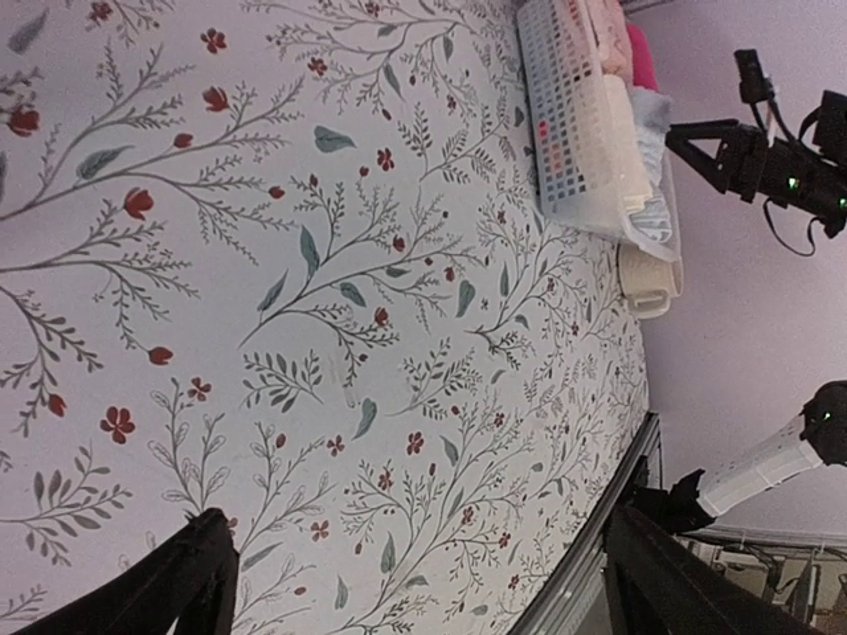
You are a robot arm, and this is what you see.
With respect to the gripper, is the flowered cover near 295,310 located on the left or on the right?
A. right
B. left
B.
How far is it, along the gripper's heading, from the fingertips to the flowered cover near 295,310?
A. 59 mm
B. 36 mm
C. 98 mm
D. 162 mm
D.
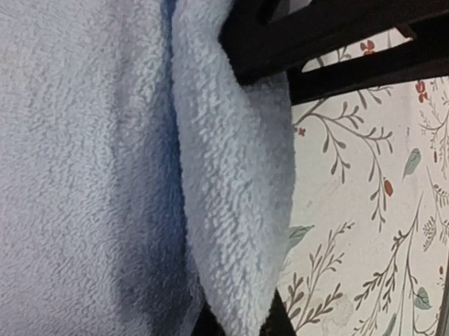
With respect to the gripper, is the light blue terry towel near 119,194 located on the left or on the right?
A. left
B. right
A.
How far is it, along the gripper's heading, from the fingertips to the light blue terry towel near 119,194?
6 mm
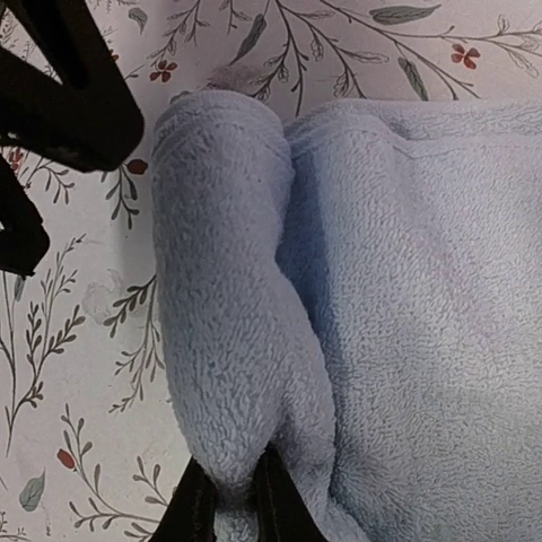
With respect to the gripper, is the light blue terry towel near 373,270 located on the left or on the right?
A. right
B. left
A.
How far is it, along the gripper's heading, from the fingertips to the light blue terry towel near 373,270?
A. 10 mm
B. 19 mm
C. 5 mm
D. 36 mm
D.
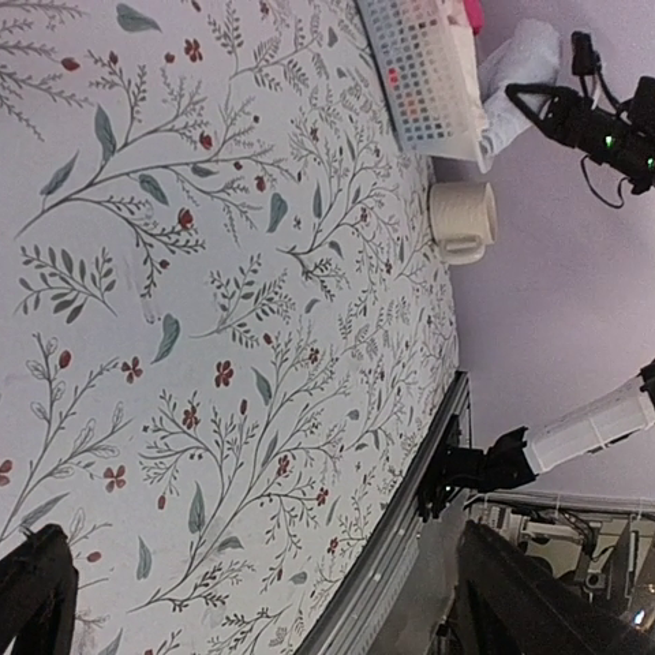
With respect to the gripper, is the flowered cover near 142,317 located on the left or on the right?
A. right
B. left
B.
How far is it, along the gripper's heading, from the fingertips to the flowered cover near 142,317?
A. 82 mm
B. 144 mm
B.
